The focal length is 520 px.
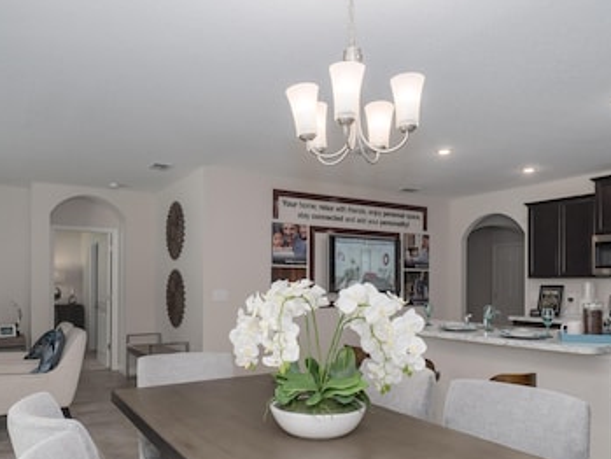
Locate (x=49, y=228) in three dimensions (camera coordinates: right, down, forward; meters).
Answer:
(-3.16, 0.00, 6.27)

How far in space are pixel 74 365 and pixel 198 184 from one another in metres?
2.21

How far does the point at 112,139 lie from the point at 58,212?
3422 mm

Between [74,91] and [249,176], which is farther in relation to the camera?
[249,176]

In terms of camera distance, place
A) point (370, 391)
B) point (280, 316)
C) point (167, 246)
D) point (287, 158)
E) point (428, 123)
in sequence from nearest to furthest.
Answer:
point (280, 316) → point (370, 391) → point (428, 123) → point (287, 158) → point (167, 246)

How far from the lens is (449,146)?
472 centimetres

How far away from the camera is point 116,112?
148 inches

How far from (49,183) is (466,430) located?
5.88 metres

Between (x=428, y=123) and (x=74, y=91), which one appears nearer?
(x=74, y=91)

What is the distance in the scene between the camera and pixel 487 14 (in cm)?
246

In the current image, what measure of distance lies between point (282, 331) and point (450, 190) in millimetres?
5666

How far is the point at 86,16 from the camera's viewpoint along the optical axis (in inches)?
96.0

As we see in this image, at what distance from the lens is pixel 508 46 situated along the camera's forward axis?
2787mm

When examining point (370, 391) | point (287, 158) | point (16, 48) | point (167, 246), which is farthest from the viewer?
point (167, 246)

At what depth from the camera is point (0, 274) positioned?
6.51 meters

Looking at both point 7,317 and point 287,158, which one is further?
point 7,317

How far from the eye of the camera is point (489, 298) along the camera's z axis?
8.52 meters

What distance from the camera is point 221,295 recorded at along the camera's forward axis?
535cm

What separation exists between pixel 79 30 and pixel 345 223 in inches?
168

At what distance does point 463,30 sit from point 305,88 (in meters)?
1.01

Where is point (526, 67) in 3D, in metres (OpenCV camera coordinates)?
(1.24, -0.90, 3.06)

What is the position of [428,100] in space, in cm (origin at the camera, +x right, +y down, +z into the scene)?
(82, -85, 358)

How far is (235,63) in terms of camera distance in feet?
9.66
